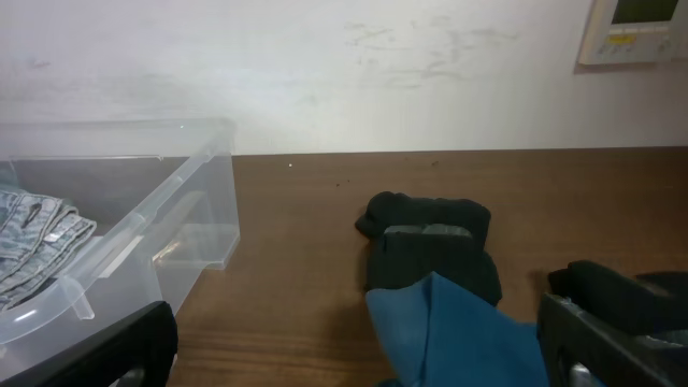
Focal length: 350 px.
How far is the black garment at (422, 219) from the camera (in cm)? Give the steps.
Physical span ≈ 13.9 cm
Edge pixels: (364, 214), (489, 226)
Span in pixels = sqrt((489 - 364)^2 + (226 - 214)^2) = 126 px
Depth = focal length * physical span / span in pixels = 350 * 13.9 / 126 = 38.6 cm
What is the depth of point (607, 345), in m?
0.065
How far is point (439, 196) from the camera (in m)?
0.485
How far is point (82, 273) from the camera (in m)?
0.177
